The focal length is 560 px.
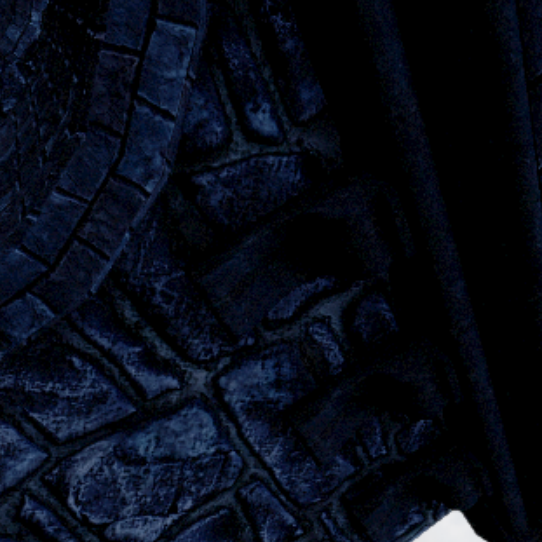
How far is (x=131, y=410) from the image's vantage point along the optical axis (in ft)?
8.27

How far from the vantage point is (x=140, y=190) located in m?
2.07

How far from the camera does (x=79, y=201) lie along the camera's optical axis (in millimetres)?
2015

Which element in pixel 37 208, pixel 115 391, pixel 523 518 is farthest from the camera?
pixel 523 518

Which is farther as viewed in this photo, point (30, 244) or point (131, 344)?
point (131, 344)

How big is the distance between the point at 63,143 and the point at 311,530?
2.61 metres

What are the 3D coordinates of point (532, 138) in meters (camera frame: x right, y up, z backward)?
(0.99, 0.49, -2.06)

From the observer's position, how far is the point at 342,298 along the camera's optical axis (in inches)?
107

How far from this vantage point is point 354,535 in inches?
140

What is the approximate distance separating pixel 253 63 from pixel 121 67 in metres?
0.48

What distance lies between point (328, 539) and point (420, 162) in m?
2.58

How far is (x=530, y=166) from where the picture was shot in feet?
6.86

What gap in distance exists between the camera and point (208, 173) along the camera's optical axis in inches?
87.8

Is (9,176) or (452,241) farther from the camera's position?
(9,176)

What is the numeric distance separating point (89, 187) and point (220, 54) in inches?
25.5

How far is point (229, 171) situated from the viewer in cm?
226

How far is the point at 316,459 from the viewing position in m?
2.83

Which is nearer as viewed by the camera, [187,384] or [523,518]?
[187,384]

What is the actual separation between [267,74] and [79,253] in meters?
0.95

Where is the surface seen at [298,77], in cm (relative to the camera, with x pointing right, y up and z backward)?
(12, 72, -221)

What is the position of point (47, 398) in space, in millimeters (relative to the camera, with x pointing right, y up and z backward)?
(-897, -531, -2352)

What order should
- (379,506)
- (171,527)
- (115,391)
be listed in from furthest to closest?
(379,506)
(171,527)
(115,391)

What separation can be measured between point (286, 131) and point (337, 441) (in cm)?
159
